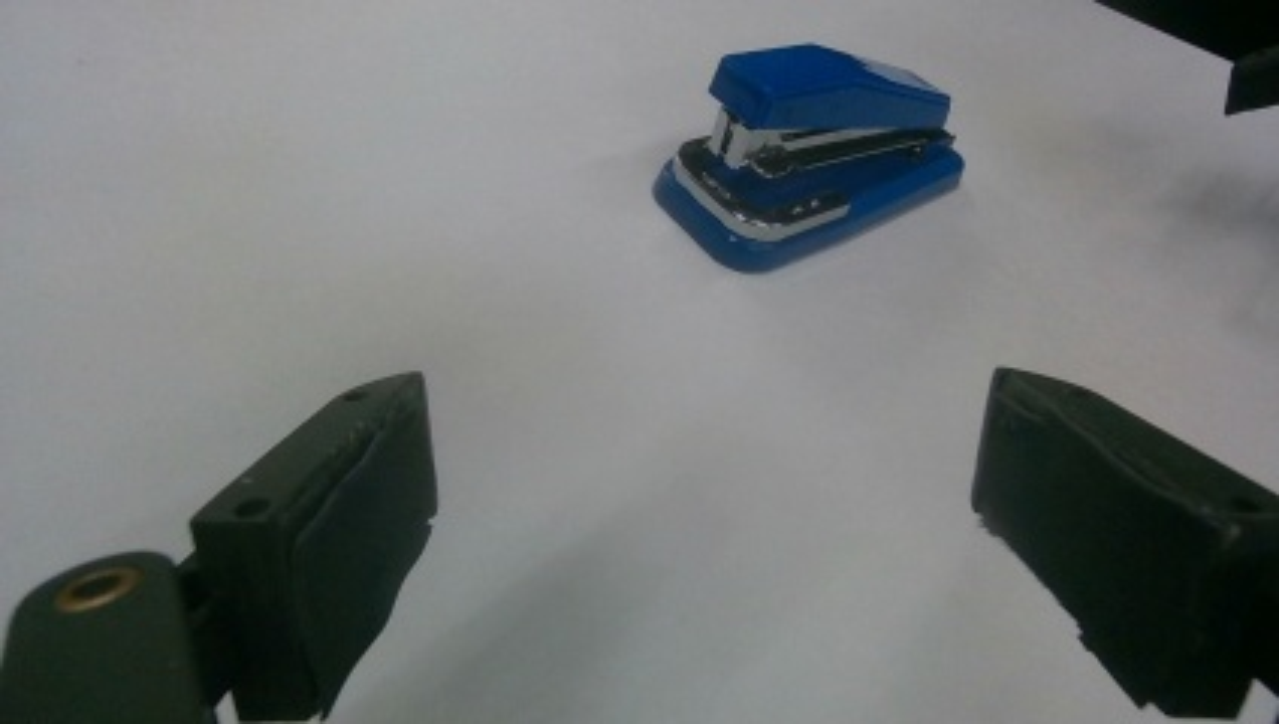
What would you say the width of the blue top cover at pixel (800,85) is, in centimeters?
2.5 centimeters
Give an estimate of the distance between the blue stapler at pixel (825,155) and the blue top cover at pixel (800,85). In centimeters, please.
4.0 centimeters
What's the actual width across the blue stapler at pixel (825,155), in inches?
2.7 inches
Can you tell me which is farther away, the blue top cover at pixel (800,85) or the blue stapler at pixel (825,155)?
the blue stapler
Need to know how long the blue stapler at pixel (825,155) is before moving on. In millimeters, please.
107 millimeters
